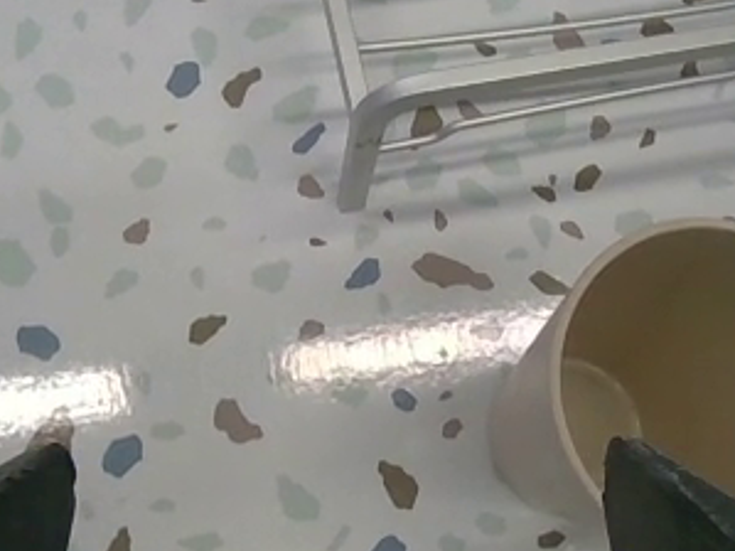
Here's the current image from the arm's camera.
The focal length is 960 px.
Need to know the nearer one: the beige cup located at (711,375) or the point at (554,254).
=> The beige cup located at (711,375).
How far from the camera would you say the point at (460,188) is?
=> Roughly 37.6 centimeters from the viewpoint.
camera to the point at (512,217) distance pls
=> About 37.5 centimeters.
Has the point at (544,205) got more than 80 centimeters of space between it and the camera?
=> No
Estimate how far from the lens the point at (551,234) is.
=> That's 37.5 centimeters.
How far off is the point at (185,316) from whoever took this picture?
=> Its depth is about 35.3 centimeters.
